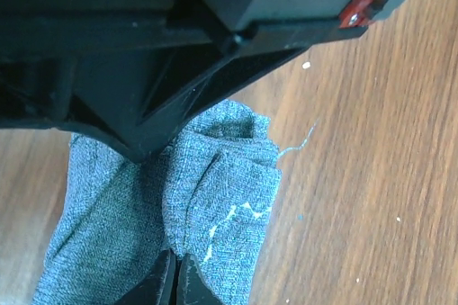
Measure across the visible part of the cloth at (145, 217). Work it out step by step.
Physical size: about 9.1 cm
Endpoints: (65, 197), (260, 247)
Size in pixels = sqrt((260 - 65)^2 + (247 - 197)^2) = 201 px
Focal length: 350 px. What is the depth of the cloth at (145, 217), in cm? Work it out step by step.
Depth = focal length * physical size / size in pixels = 350 * 9.1 / 201 = 15.8 cm
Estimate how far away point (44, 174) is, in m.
0.162
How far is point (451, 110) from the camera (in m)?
0.241
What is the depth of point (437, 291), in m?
0.224
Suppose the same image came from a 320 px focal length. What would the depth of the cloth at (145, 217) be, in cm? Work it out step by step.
Depth = focal length * physical size / size in pixels = 320 * 9.1 / 201 = 14.5 cm
